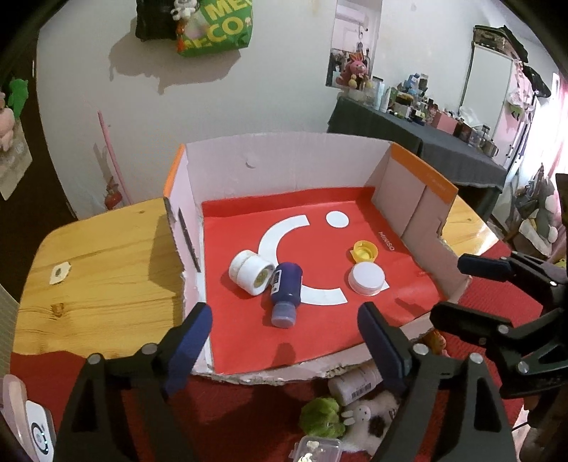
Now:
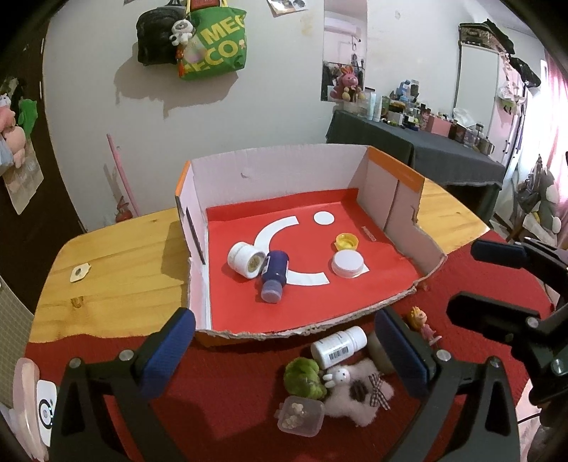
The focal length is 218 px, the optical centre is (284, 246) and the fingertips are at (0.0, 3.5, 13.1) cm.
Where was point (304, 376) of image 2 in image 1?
[323, 419]
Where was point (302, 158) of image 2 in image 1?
[317, 148]
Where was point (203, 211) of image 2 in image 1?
[198, 205]
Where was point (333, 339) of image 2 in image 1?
[356, 376]
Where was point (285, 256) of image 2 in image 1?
[299, 269]
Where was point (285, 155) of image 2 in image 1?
[299, 143]
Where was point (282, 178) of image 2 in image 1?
[293, 170]
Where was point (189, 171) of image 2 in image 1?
[183, 158]
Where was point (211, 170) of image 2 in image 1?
[209, 157]
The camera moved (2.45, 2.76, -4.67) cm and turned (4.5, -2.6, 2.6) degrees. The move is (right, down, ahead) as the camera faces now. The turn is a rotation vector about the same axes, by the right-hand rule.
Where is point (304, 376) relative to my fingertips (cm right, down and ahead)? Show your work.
Match in image 1: (323, 419)
Lens distortion: too large to triangulate
Depth by eye: about 15.5 cm
Right of the camera: about 1.6 cm
Down from the camera: about 10.6 cm
From the fingertips = (right, down, depth) - fingertips = (1.6, 10.6, 15.5) - (0.0, 3.5, 13.1) = (1.6, 7.1, 2.4) cm
Between the fingers? no
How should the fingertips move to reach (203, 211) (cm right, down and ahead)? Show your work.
Match in image 1: (198, 205)
Lens distortion: small
Without the rotation = (198, 205) rotated by (-4.5, 2.6, -2.6) degrees = (209, 227)
Disparity in y = 227 - 211 = 16 px
Pixels from centre = 227 - 246 = -19 px
Depth = (focal length * move down - pixels from centre * move ahead) / disparity = (218 * 2.76 - (-19) * (-4.67)) / 16 = (601.68 - 88.73) / 16 = 512.95 / 16 = 32.1 cm
Right of the camera: about -12.6 cm
Down from the camera: about -5.3 cm
From the fingertips = (right, down, depth) - fingertips = (-12.6, -5.3, 32.1) - (0.0, 3.5, 13.1) = (-12.6, -8.8, 19.0) cm
Between the fingers? no
